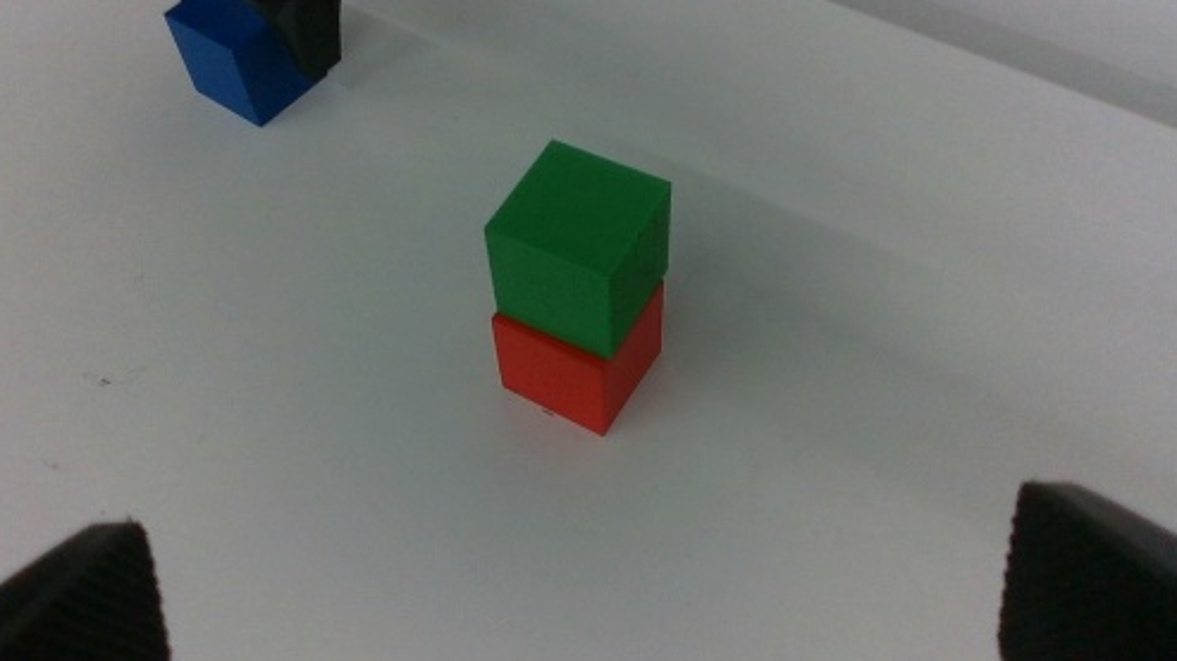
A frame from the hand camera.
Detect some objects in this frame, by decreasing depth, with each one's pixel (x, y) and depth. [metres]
1. red cube: [583, 387], 0.421 m
2. green cube: [576, 251], 0.369 m

